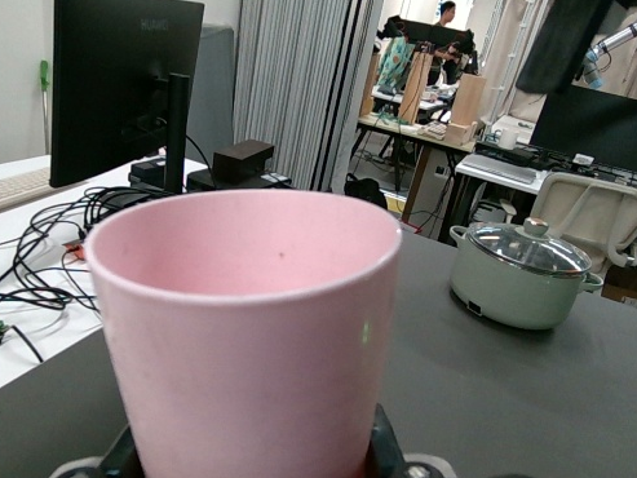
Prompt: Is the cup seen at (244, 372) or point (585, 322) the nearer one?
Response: cup seen at (244, 372)

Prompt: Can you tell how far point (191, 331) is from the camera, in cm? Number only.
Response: 8.3

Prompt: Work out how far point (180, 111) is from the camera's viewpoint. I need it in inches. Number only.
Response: 39.8

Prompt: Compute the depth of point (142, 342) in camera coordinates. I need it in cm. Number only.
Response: 8.9

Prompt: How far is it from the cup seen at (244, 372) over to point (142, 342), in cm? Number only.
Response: 2.0

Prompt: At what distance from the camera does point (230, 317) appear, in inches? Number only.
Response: 3.2

